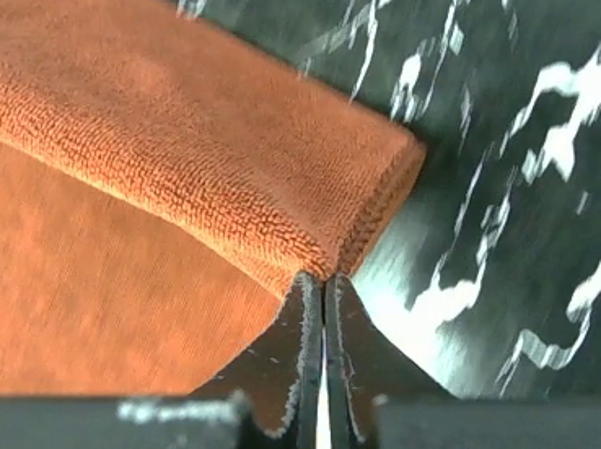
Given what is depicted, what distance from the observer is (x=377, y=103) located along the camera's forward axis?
0.226 metres

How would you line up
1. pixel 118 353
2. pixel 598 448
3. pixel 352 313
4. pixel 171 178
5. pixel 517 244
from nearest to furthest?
1. pixel 598 448
2. pixel 352 313
3. pixel 171 178
4. pixel 517 244
5. pixel 118 353

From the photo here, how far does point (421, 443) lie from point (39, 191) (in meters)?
0.266

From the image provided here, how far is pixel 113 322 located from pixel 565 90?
0.195 m

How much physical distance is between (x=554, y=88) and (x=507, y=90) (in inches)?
0.60

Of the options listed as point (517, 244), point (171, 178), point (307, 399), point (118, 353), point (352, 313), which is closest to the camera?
point (307, 399)

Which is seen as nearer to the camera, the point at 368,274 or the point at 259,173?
the point at 259,173

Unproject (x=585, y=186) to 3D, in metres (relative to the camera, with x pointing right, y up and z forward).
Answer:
(0.094, 0.013, 0.206)

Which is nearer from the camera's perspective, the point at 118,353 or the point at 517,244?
the point at 517,244

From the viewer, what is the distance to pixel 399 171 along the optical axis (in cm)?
18.9

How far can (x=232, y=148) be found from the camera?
0.577 ft

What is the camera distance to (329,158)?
18.3cm

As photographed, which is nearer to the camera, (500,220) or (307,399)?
(307,399)

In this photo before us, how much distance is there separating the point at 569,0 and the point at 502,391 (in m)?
0.134

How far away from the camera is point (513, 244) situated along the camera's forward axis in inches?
8.48

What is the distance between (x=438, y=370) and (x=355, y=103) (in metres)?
0.100

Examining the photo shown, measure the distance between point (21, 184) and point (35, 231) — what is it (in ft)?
0.068

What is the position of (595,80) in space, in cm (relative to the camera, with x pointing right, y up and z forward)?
(9.6, 4.7, 20.2)

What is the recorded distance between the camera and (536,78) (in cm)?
20.8

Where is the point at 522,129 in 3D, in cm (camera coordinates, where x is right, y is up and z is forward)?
(7.5, 3.2, 21.1)

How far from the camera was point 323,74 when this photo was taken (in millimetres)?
231

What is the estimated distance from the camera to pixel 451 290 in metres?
0.224

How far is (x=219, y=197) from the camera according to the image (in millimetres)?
161
